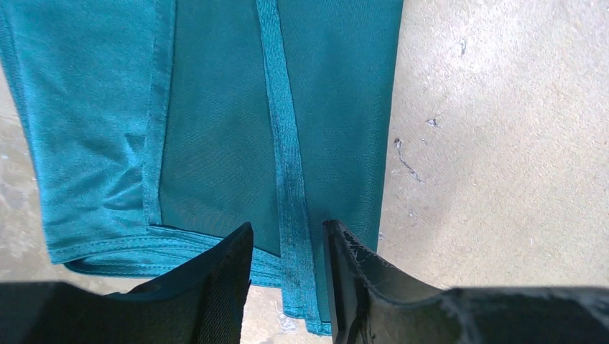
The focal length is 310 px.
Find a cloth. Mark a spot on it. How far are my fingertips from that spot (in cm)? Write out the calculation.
Where the fingertips would meet: at (292, 227), depth ≈ 14.8 cm
Cloth: at (204, 105), depth ≈ 15.1 cm
Forward = object depth - fingertip depth = 15.1 - 14.8 = 0.3 cm
Right of the fingertips ≈ -4.4 cm
Down from the fingertips ≈ -5.9 cm
Straight-line distance = sqrt(forward^2 + right^2 + down^2) = sqrt(0.3^2 + (-4.4)^2 + (-5.9)^2) = 7.4 cm
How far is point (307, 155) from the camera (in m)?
0.16
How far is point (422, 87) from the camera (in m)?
0.15
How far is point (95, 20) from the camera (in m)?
0.14
